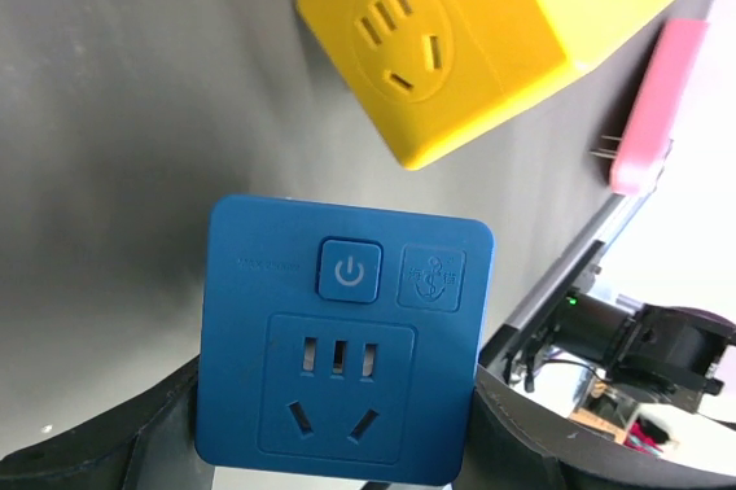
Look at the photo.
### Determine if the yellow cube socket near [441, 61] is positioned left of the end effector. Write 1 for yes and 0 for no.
0

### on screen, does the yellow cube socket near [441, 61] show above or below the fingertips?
above

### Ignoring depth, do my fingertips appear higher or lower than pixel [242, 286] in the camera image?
lower

